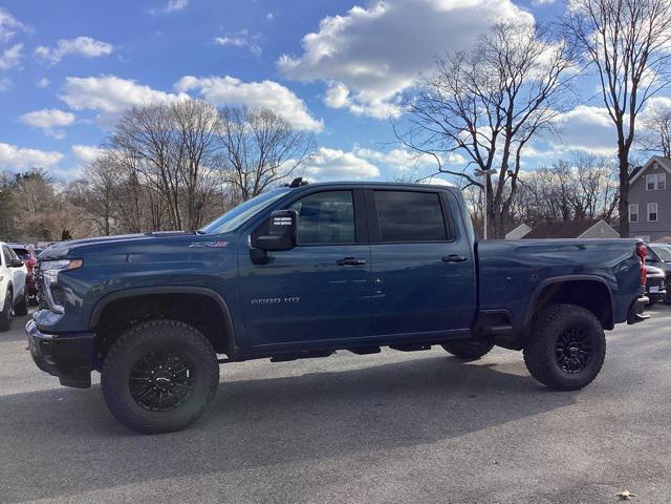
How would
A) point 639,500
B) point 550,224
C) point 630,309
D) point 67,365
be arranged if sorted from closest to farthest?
point 639,500 < point 67,365 < point 630,309 < point 550,224

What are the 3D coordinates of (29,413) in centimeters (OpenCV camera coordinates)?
(-285, 150, 535)

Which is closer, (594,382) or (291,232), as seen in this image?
(291,232)

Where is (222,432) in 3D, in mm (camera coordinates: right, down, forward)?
(-939, 1498, 4770)

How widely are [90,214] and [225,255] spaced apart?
73749mm

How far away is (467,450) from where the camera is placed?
4.32m

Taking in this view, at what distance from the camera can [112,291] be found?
14.6 ft

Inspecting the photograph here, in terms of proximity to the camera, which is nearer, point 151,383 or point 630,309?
point 151,383

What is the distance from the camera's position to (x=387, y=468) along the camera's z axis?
3975 mm

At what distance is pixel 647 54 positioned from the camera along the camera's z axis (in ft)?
87.0

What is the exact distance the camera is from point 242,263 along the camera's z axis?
15.7ft

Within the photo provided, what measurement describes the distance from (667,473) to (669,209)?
5222cm

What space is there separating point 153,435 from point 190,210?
166 feet

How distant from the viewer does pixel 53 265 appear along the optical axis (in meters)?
4.53

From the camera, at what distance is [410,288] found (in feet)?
17.4

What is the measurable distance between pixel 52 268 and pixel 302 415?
248 centimetres

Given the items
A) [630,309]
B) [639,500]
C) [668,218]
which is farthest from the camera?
[668,218]

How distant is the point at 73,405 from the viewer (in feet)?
18.3

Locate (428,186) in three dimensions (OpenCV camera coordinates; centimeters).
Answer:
(95, -67, 584)

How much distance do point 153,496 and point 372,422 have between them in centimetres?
204

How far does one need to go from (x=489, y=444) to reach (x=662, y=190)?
52.7 m

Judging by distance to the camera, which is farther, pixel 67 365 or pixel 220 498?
pixel 67 365

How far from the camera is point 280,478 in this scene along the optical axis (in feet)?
12.6
